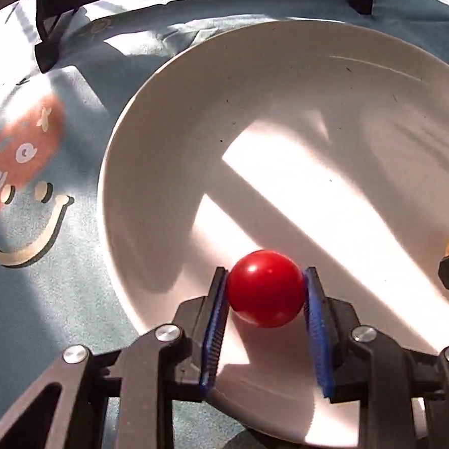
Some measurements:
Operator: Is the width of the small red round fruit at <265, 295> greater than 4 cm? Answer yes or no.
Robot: No.
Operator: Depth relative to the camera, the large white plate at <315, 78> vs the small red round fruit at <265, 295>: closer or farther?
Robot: farther
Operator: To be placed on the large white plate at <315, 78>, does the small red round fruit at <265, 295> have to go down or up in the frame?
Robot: up
